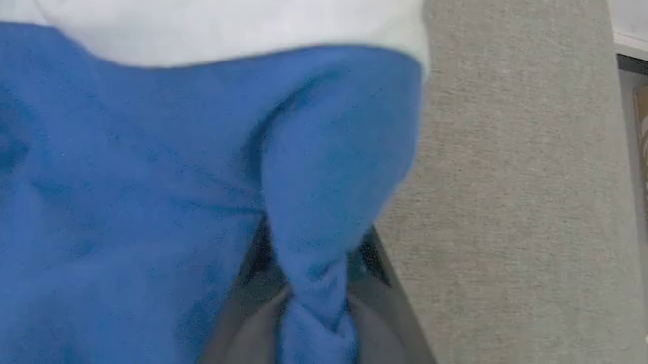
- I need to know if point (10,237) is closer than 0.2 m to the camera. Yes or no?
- Yes
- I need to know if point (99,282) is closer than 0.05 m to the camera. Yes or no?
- No
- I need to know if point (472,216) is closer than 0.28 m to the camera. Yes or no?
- Yes
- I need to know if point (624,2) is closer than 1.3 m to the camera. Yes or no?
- Yes
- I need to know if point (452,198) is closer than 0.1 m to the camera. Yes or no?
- No
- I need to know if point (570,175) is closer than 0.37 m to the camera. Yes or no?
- Yes
